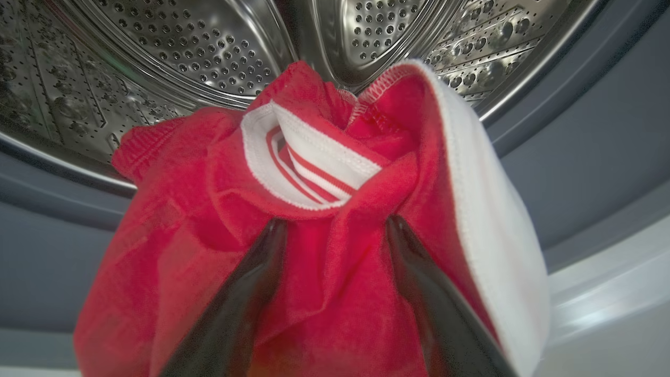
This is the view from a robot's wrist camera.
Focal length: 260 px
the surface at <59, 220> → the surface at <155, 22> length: 33.1 centimetres
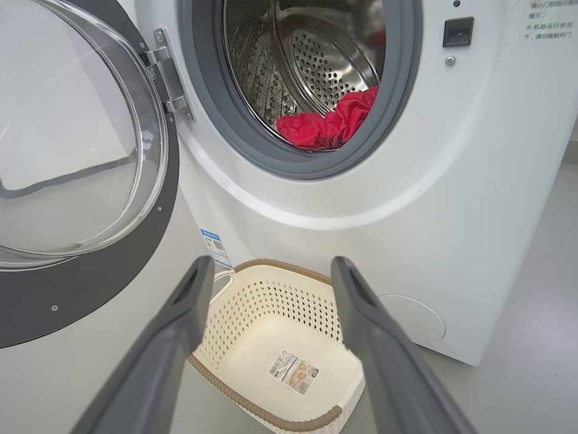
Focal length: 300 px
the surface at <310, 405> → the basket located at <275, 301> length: 21.2 centimetres
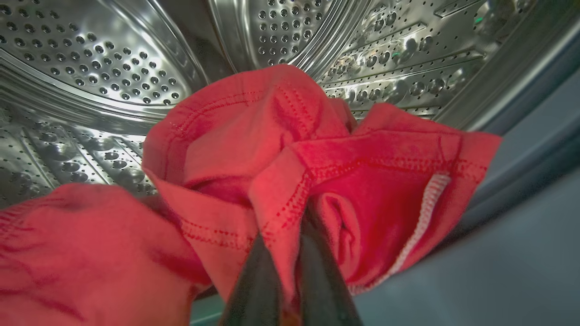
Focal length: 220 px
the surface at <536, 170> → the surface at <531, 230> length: 5.1 centimetres
